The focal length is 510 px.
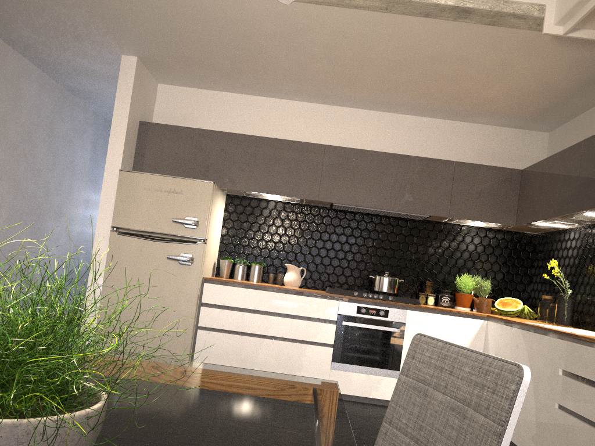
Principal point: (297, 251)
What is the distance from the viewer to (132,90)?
4524 millimetres

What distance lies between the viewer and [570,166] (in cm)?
380

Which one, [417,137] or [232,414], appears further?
[417,137]

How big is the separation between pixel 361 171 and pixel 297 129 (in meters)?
0.85

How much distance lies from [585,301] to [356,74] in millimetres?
2564

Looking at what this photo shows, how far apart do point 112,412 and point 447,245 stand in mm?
4450

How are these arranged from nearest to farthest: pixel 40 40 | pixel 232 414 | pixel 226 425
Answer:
pixel 226 425
pixel 232 414
pixel 40 40

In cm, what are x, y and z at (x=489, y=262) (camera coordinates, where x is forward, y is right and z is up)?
(502, 187, -11)

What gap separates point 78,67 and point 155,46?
47.7 inches

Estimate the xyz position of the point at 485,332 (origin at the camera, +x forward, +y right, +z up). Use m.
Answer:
(4.39, 1.60, -0.69)

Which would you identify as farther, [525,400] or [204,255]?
[204,255]

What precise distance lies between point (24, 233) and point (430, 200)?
4.09 metres

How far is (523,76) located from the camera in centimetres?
389

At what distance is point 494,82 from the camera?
4064 millimetres

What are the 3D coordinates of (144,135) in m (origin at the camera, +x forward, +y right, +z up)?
(4.78, -1.42, 1.08)

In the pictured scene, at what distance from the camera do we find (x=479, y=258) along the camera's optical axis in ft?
16.5

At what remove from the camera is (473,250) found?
502 centimetres

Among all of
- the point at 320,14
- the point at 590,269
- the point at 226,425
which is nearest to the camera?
the point at 226,425

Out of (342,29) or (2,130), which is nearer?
(342,29)

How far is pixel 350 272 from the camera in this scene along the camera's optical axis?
16.5 feet

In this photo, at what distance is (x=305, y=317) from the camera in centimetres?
445

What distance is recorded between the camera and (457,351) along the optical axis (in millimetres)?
1112

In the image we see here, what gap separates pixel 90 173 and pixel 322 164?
3.35 m
